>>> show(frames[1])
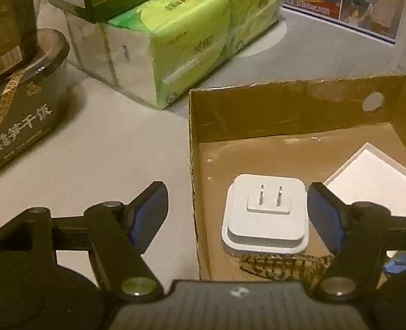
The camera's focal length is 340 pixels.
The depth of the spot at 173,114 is 35.7 cm.
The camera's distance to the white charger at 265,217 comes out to 23.5 cm.
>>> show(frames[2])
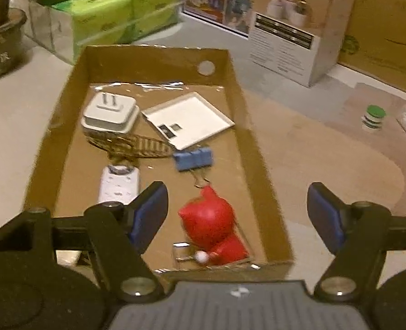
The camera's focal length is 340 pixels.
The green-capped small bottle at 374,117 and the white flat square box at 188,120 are 26.3 cm apart.
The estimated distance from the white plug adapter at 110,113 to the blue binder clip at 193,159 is 11.6 cm.
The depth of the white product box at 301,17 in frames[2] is 46.3 cm.
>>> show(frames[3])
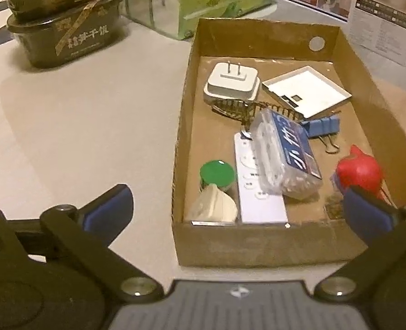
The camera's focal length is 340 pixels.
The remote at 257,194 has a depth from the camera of 29.7 cm.
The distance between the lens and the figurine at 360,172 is 25.3 cm.
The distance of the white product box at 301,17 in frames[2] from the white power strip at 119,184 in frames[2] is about 35.5 cm.
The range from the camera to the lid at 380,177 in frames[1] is 27.6 cm.
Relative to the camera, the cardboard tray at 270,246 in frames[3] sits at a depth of 24.1 cm.
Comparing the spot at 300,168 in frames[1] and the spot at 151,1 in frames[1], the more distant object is the spot at 151,1 in frames[1].
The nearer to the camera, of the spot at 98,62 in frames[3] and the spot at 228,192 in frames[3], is the spot at 228,192 in frames[3].
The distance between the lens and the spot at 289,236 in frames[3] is 23.0 cm.
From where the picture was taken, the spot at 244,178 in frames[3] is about 31.2 cm away.
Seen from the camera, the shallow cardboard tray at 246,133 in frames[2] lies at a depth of 37.4 cm.
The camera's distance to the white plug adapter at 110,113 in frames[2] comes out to 39.5 cm.
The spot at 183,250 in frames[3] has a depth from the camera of 24.9 cm.
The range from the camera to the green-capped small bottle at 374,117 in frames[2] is 44.0 cm.
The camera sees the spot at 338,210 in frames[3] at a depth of 29.7 cm.
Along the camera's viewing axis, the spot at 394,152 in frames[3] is 30.0 cm out.
